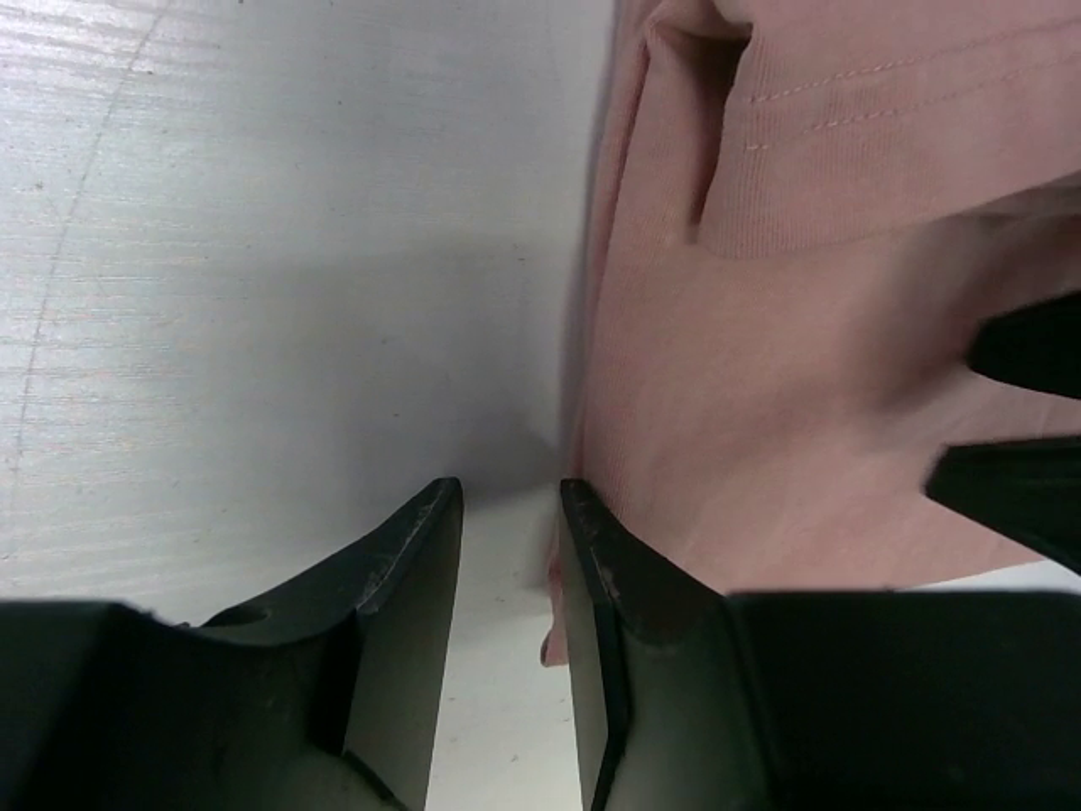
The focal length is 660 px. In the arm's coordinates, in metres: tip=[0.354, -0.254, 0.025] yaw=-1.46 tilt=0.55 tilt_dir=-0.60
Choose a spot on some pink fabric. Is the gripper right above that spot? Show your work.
Pink fabric: at (813, 223)
Where the gripper would land: (504, 484)
Error right in the picture ≈ 0.048 m
Error up in the picture ≈ 0.060 m
Picture right, in the arm's axes = (cos(yaw), sin(yaw)) = (cos(-1.46), sin(-1.46)) = (0.111, -0.994)
Picture up, in the arm's axes = (-sin(yaw), cos(yaw)) = (0.994, 0.111)
Move = error right × picture right + error up × picture up = 0.048 × (0.111, -0.994) + 0.060 × (0.994, 0.111) = (0.065, -0.041) m
Goal = tip + move = (0.354, -0.254) + (0.065, -0.041) = (0.419, -0.295) m
Distance to move = √(0.065² + (-0.041)²) = 0.077 m
Lined up (within 0.02 m)? 0.077 ≥ 0.02, so no
